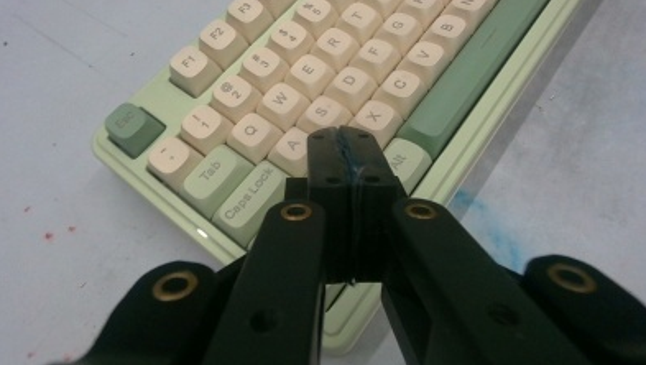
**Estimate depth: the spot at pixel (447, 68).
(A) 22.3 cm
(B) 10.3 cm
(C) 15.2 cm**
(C) 15.2 cm

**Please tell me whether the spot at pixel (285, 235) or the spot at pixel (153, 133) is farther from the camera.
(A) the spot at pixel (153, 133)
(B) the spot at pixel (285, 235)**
(A) the spot at pixel (153, 133)

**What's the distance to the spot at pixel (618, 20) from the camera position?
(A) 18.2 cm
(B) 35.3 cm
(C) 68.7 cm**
(A) 18.2 cm

